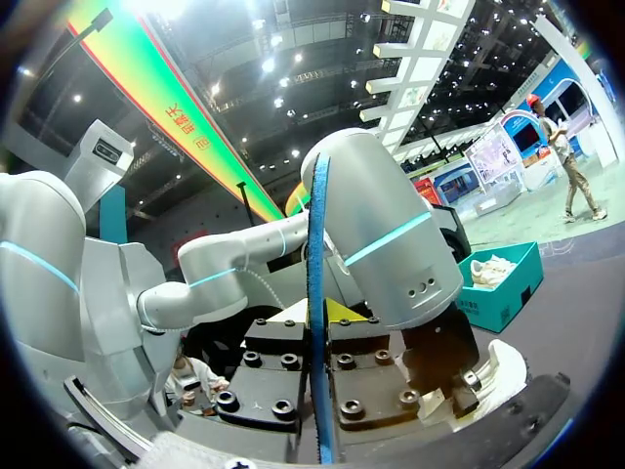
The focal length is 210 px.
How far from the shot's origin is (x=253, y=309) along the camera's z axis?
2.475 metres

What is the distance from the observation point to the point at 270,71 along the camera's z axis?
429.3cm

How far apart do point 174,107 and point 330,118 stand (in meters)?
4.792

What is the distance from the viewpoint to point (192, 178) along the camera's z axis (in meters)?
6.081

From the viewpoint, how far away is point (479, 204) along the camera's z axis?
16.188ft

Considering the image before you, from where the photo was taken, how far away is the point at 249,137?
595.4cm

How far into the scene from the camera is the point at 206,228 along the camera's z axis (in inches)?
268.22

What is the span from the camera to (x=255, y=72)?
417.3 cm

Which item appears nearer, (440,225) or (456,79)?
(440,225)

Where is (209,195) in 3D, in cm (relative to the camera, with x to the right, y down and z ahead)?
(-400.9, -111.2, 711.0)

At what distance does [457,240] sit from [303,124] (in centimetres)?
560.4

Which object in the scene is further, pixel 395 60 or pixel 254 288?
pixel 395 60

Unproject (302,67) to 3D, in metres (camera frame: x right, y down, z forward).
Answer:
(-0.344, -4.266, 4.440)

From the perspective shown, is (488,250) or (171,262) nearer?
(488,250)

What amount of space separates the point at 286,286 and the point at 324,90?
560.9cm

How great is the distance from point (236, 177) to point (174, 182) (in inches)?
91.81

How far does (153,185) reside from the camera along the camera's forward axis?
17.789 ft

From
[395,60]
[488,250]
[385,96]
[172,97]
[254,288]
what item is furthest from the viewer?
[385,96]

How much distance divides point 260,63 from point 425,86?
537.3cm

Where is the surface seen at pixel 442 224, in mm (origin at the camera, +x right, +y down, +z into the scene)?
(1885, -14, 2640)

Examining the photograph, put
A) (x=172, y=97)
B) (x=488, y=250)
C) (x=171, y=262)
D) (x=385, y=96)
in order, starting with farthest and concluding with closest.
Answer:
(x=171, y=262) > (x=385, y=96) > (x=172, y=97) > (x=488, y=250)

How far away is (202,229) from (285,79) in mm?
5716

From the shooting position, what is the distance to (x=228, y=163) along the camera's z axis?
567.2cm
